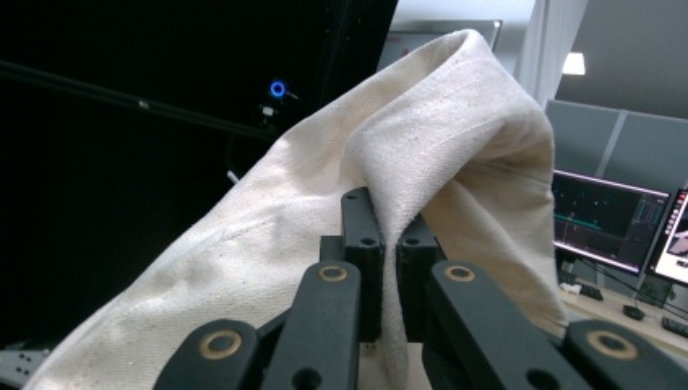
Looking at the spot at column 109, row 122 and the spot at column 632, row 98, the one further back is the spot at column 632, row 98.
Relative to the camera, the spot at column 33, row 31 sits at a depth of 2.9 ft.
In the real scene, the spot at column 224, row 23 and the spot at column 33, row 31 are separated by 1.7 ft, point to point.
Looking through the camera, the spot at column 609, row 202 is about 4.9 ft away.
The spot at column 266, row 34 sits 4.3 ft from the camera.
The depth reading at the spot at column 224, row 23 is 3.9 ft.
